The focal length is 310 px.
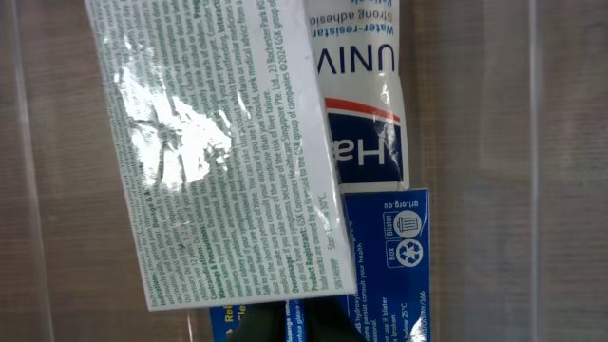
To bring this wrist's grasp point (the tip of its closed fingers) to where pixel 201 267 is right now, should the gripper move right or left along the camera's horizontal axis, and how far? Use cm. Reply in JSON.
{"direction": "left", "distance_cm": 2.5}

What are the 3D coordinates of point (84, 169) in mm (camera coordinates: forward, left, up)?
(155, 110, 0)

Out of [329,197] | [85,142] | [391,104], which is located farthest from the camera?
[85,142]

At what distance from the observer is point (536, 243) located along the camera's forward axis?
13.3 centimetres

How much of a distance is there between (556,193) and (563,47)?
0.061 m

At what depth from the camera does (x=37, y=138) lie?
6.19 inches

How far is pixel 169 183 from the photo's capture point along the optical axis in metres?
0.077

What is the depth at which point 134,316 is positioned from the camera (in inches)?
6.18

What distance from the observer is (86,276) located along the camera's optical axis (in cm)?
15.9

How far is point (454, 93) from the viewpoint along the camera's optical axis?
13.3 centimetres

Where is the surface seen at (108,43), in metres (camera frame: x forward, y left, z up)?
(0.073, 0.046, 0.030)

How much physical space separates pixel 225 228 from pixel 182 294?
0.78 inches

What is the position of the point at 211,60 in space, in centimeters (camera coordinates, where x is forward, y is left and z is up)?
(7.3, 2.1, 2.6)

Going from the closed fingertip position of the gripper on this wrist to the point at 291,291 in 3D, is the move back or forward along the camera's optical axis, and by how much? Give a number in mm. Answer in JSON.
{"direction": "back", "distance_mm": 21}

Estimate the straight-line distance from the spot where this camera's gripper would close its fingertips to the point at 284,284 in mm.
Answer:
23

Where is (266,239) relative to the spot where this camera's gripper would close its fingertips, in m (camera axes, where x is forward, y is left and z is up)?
(-0.020, 0.008, 0.018)

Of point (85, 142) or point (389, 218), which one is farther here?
point (85, 142)

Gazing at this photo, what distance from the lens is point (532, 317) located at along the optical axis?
0.442 feet

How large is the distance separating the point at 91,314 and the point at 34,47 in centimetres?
14.0

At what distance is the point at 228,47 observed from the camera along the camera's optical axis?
7.2 centimetres

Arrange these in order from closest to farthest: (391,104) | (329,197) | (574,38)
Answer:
(329,197)
(391,104)
(574,38)

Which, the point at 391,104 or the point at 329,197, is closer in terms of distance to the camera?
the point at 329,197

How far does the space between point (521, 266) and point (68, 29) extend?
24.1 cm

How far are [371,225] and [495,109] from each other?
0.079 m

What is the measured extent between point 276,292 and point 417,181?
3.47 inches

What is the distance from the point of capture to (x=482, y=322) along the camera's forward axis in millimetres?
137

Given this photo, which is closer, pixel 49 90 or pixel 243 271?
pixel 243 271
